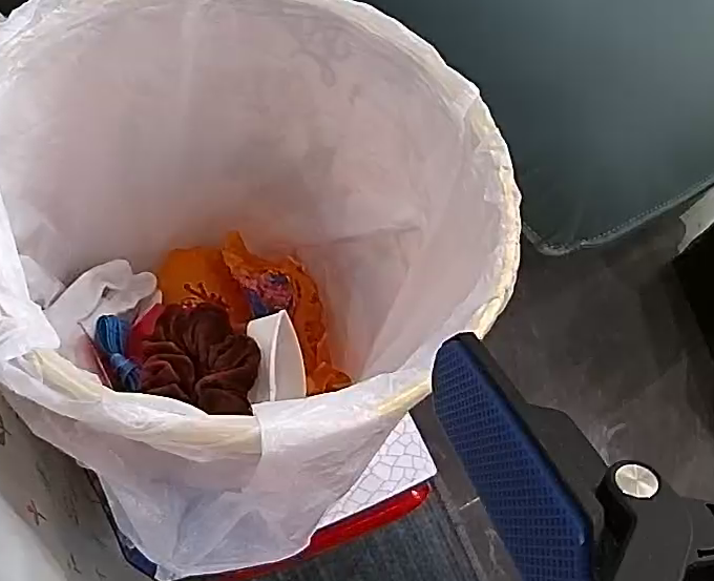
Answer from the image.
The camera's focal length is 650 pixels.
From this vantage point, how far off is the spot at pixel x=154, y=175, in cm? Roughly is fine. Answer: roughly 39 cm
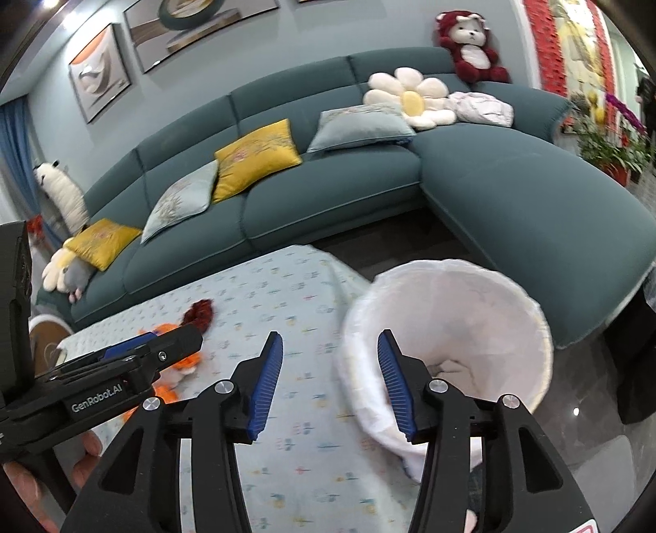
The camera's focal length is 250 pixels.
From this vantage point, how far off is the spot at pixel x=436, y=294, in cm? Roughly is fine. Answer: roughly 35 cm
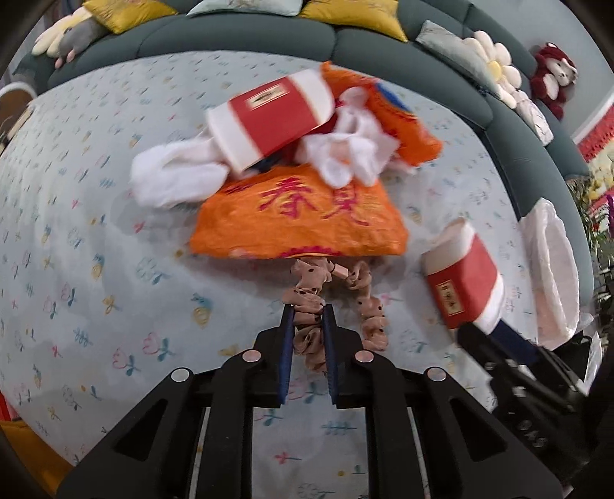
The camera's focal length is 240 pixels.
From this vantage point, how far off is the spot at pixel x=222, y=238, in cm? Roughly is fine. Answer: roughly 13 cm
